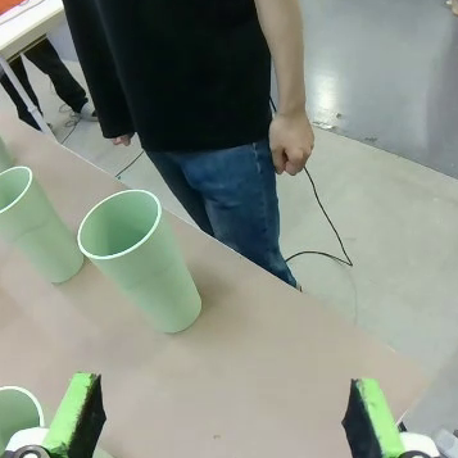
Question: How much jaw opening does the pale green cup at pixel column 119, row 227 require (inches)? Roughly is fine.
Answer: approx. 3 in

